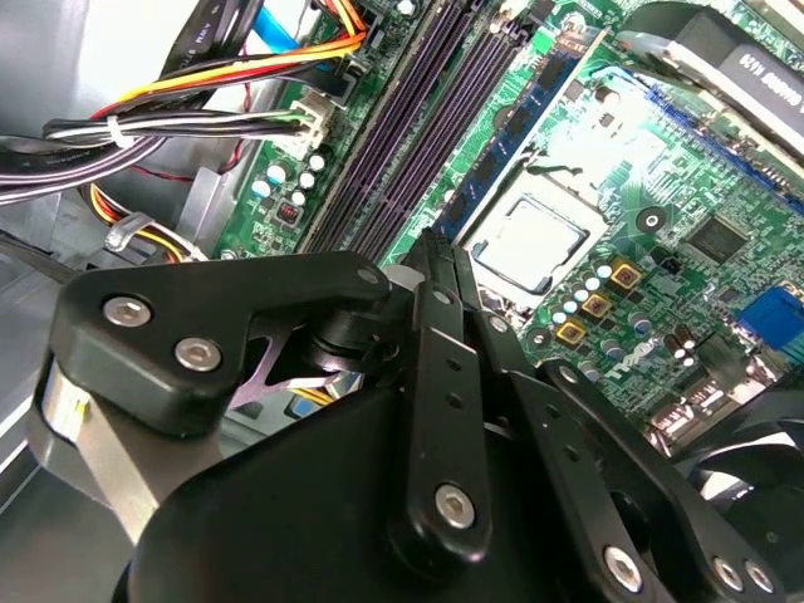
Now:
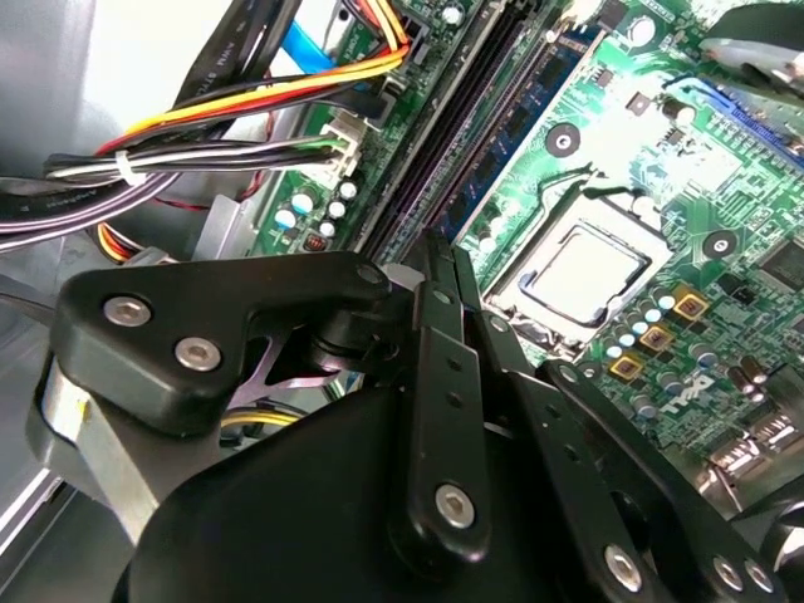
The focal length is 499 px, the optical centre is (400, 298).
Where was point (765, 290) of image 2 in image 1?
[693, 263]
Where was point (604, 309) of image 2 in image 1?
[549, 278]
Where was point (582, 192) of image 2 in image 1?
[525, 169]
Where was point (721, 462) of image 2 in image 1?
[661, 425]
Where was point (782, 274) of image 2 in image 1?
[706, 248]
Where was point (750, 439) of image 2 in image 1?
[687, 404]
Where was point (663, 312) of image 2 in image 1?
[602, 281]
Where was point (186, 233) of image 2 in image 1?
[171, 201]
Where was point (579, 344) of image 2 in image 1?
[529, 311]
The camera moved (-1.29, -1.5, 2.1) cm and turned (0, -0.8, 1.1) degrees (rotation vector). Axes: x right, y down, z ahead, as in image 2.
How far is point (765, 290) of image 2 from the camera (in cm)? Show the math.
Match in image 1: (693, 263)
Lens distortion: small
Without the rotation = (693, 263) rotated by (0, 0.8, -1.1) degrees = (702, 257)
Parallax in x = 702 - 765 = -63 px
Pixels from centre = 702 - 400 = 302 px
Depth = (focal length · move right - pixels from centre · move ahead) / parallax = (499 · (-1.29) - 302 · 2.1) / (-63) = (-643.71 - 634.2) / (-63) = -1277.91 / (-63) = 20.3 cm
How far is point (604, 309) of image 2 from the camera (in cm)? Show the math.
Match in image 1: (549, 278)
Lens distortion: small
Without the rotation = (549, 278) rotated by (0, 0.8, -1.1) degrees = (556, 275)
Parallax in x = 556 - 604 = -48 px
Pixels from centre = 556 - 400 = 156 px
Depth = (focal length · move right - pixels from centre · move ahead) / parallax = (499 · (-1.29) - 156 · 2.1) / (-48) = (-643.71 - 327.6) / (-48) = -971.31 / (-48) = 20.2 cm
